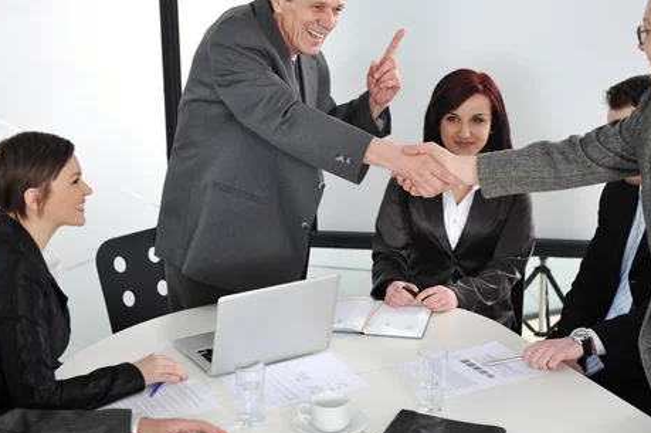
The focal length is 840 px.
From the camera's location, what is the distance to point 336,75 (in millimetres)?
3653

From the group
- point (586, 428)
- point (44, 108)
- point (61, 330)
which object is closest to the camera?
point (586, 428)

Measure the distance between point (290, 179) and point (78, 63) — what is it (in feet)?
5.53

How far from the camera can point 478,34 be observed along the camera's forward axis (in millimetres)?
3471

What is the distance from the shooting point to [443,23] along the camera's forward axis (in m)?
3.49

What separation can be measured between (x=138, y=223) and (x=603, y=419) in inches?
112

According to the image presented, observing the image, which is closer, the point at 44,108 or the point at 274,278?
the point at 274,278

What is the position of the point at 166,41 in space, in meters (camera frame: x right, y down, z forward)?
(-0.74, -0.82, 3.92)

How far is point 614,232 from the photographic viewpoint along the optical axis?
250 cm

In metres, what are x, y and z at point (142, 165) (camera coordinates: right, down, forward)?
(-0.87, -0.24, 4.01)

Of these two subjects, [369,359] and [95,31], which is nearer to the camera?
[369,359]

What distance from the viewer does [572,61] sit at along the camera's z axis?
11.2 ft

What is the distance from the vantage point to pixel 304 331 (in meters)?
1.94

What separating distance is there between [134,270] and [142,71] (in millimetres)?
1516

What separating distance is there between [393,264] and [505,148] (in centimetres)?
58

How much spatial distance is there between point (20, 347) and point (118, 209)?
2.28 m

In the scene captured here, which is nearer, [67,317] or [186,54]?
[67,317]

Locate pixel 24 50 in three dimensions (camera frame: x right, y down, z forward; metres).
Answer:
(-1.27, -0.70, 3.57)

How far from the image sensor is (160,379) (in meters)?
1.82

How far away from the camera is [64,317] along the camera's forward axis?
77.3 inches

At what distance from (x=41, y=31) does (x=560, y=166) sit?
2.47m

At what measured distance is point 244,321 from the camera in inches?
70.8

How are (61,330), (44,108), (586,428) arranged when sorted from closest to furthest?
1. (586,428)
2. (61,330)
3. (44,108)
